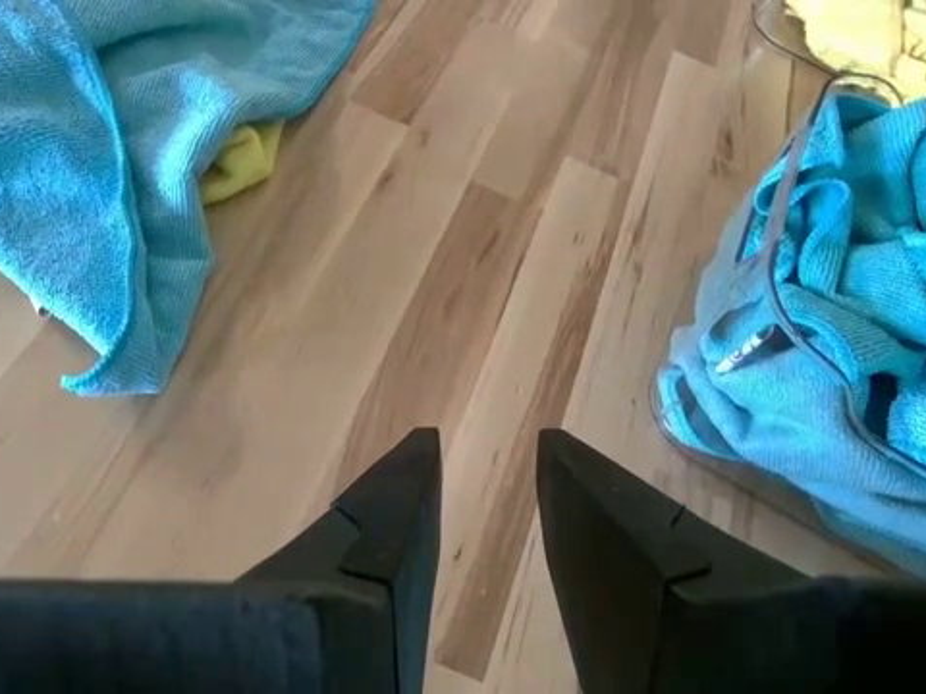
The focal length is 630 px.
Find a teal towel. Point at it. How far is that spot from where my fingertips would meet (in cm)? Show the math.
Where the fingertips would meet: pixel (497, 461), depth ≈ 11.0 cm
Teal towel: pixel (917, 241), depth ≈ 22.6 cm
Forward = object depth - fingertip depth = 22.6 - 11.0 = 11.6 cm
Right of the fingertips ≈ 16.5 cm
Down from the fingertips ≈ -6.0 cm
Distance = √(forward² + right² + down²) = √(11.6² + 16.5² + (-6.0)²) = 21.0 cm
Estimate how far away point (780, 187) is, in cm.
24.6
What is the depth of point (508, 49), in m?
0.40
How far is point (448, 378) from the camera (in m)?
0.29
